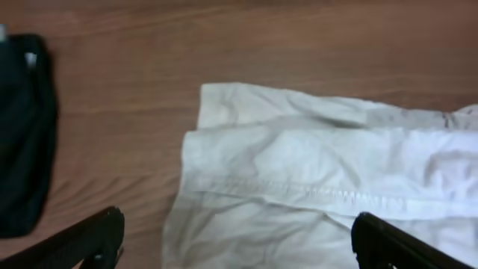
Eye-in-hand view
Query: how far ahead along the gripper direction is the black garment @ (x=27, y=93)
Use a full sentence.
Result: Measured along the approach axis, the fingertips are short of the black garment @ (x=27, y=93) by 214 mm.
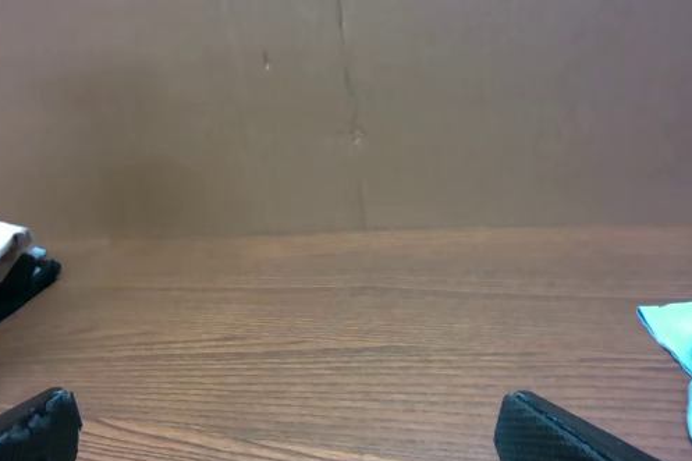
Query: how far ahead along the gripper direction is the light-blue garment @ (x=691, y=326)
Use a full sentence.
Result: Measured along the approach axis, the fingertips are short of the light-blue garment @ (x=691, y=326) by 227 mm.
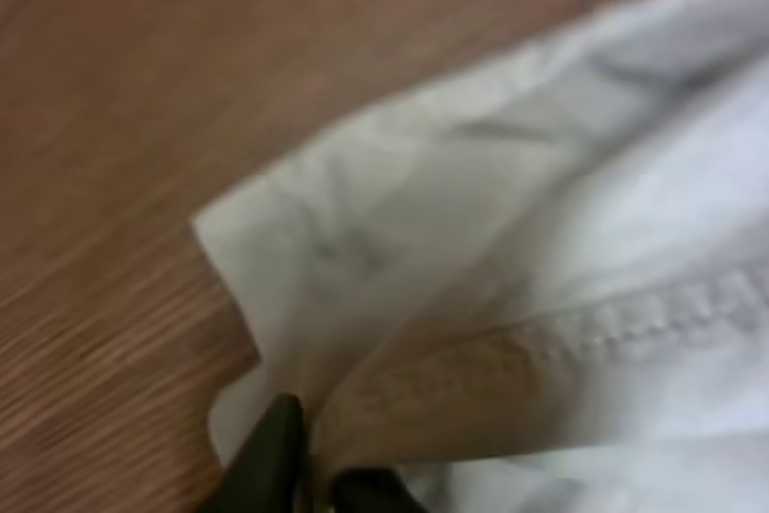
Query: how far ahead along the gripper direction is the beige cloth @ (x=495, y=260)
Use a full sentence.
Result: Measured along the approach axis, the fingertips are short of the beige cloth @ (x=495, y=260) by 44 mm.
